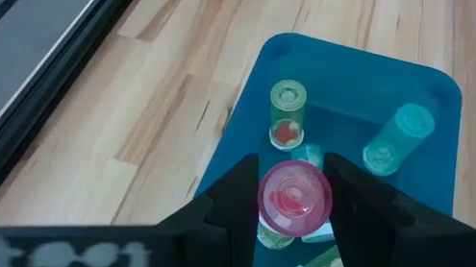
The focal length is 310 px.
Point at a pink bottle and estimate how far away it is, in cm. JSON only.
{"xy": [295, 197], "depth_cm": 9.3}
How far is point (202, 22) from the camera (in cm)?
31.3
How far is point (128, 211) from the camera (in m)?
0.222
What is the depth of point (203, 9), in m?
0.323
